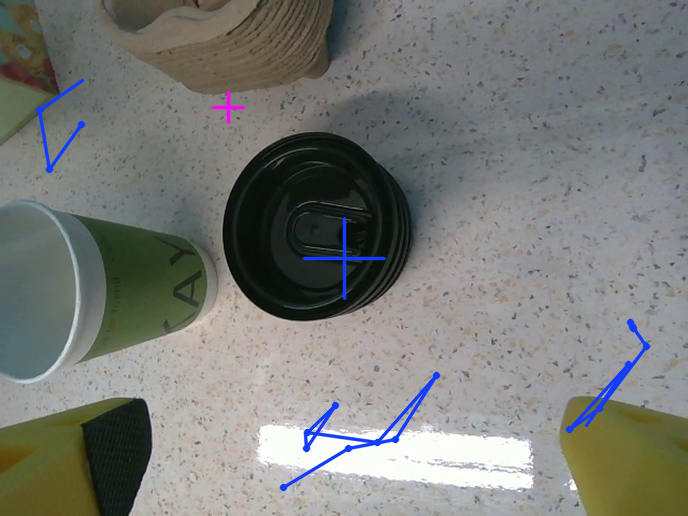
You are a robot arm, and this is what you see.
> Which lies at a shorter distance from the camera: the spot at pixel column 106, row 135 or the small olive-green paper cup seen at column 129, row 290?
The small olive-green paper cup seen at column 129, row 290 is nearer.
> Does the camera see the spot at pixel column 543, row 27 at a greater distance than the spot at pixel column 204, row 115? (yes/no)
no
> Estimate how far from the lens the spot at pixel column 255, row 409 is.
The spot at pixel column 255, row 409 sits about 27.7cm away.
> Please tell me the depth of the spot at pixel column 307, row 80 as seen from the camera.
About 26.4cm from the camera.
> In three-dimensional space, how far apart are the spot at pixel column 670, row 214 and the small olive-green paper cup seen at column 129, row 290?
Straight line: 26.1cm.
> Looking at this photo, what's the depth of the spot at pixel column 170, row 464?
Depth: 30.5cm.
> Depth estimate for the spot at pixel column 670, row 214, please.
The spot at pixel column 670, row 214 sits about 18.9cm away.
